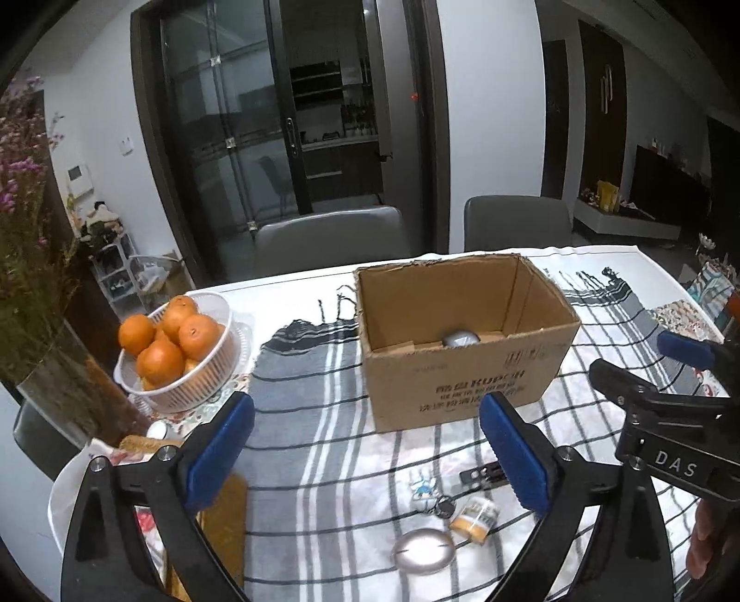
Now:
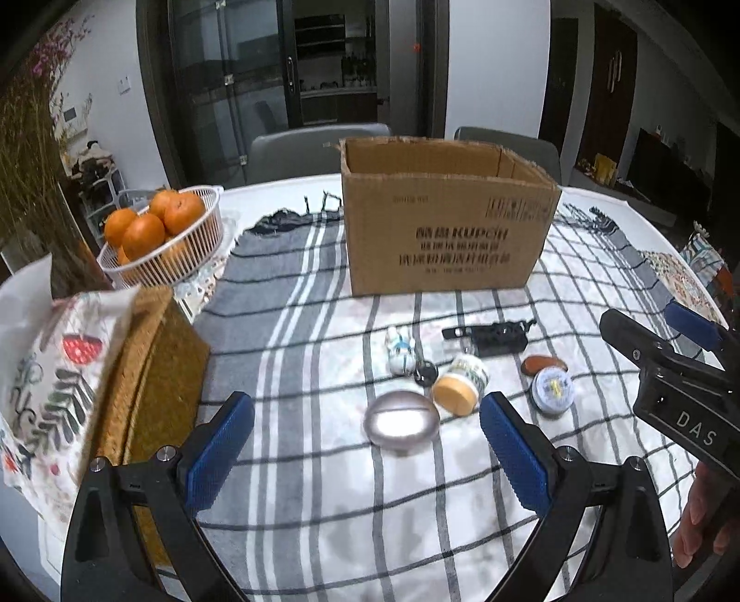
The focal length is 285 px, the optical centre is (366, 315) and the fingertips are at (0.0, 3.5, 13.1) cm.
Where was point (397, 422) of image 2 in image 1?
[420, 553]
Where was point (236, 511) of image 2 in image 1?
out of view
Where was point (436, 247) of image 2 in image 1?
[455, 395]
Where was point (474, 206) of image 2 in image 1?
[492, 361]
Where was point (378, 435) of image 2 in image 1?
[404, 565]
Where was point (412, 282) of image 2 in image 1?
[432, 418]
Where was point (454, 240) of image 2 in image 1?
[472, 388]
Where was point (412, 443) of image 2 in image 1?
[432, 569]
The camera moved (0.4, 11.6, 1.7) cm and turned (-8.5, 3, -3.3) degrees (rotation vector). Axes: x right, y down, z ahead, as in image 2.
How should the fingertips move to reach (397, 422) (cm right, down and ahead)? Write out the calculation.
Same point in image 1: (420, 553)
Lens distortion: too large to triangulate
Estimated depth ≈ 21.0 cm
Right of the camera ≈ 2.4 cm
Down from the camera ≈ 8.4 cm
Offset = (right, down, depth) - fingertips = (2.4, 8.4, 21.0) - (0.0, 3.5, 13.1) = (2.4, 4.9, 7.9) cm
Would the fingertips close on that exact spot? no
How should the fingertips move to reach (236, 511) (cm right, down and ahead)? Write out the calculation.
Same point in image 1: out of view, so can't triangulate
Estimated depth ≈ 17.9 cm
Right of the camera ≈ -11.0 cm
Down from the camera ≈ 16.6 cm
Offset = (right, down, depth) - fingertips = (-11.0, 16.6, 17.9) - (0.0, 3.5, 13.1) = (-11.0, 13.1, 4.8) cm
Would the fingertips close on that exact spot? no
